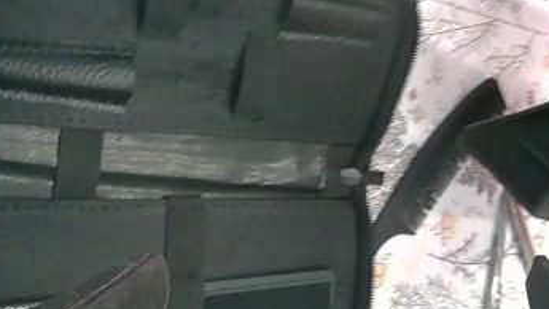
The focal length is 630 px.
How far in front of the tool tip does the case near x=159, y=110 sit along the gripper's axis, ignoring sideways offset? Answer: 124 millimetres
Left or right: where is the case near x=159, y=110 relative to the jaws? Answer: left
